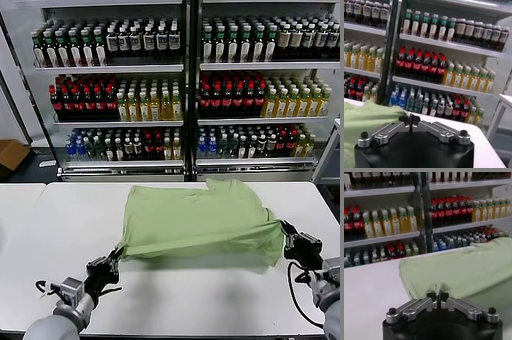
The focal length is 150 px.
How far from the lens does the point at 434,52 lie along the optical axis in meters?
1.507

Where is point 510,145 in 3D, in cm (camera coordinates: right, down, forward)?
(106.5, 80.1, 213.1)

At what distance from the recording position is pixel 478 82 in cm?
135.9

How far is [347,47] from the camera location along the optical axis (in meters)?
1.207

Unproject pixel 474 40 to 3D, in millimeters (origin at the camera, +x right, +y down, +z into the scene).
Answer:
(370, -359, 1305)

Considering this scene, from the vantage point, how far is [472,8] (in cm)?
133.7

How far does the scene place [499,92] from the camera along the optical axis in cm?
133.0

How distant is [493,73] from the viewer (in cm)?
135.1

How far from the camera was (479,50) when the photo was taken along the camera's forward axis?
4.216 feet

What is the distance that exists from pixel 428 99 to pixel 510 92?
1.218 meters

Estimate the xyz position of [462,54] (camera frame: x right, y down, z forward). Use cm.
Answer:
(33.7, -30.4, 161.4)

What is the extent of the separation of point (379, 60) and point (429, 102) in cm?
58.9

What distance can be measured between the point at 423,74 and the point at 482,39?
1.822 ft

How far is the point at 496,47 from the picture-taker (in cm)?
133.8

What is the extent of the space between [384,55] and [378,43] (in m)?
0.431

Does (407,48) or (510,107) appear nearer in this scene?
(510,107)

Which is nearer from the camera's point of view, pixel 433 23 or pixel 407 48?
pixel 433 23

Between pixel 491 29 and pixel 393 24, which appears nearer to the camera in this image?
pixel 393 24

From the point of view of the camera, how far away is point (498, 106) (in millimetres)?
1270

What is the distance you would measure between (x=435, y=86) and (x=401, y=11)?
64.6 cm

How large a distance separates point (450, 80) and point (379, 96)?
2.055 feet
